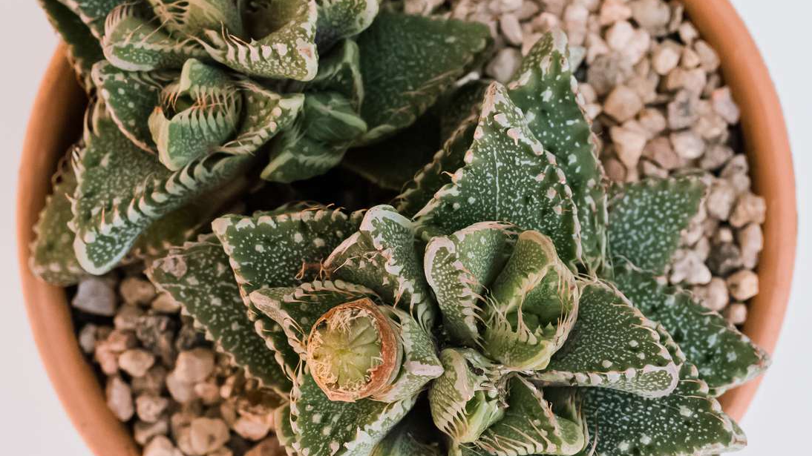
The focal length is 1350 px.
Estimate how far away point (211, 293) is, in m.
0.21
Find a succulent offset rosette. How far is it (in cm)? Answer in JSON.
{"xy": [236, 50], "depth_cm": 19.0}
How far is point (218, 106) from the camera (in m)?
0.20
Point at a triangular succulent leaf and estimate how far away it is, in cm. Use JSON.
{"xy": [565, 134], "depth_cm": 19.8}
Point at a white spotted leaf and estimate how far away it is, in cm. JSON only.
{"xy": [220, 308], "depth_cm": 20.8}
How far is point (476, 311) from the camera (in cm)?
18.2
